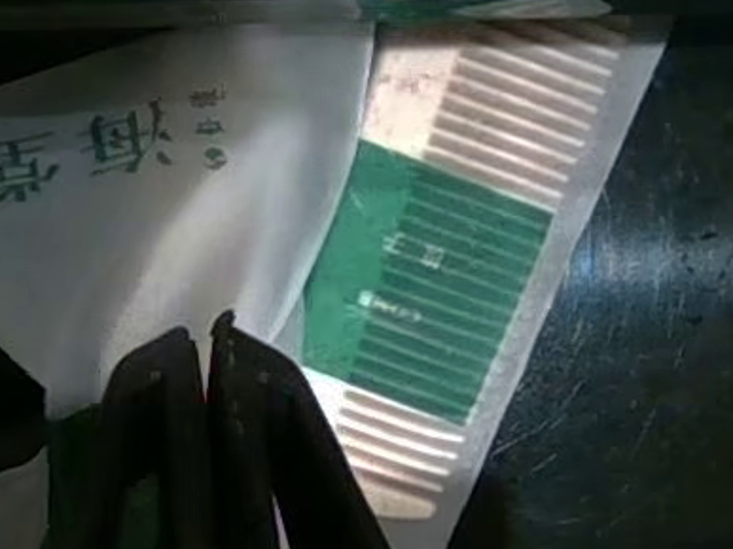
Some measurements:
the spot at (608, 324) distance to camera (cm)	17
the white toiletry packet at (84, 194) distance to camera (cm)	14
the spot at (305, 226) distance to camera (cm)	15
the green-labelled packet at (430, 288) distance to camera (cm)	16
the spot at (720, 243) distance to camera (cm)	17
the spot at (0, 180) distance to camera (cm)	14
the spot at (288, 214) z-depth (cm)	14
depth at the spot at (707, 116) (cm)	17
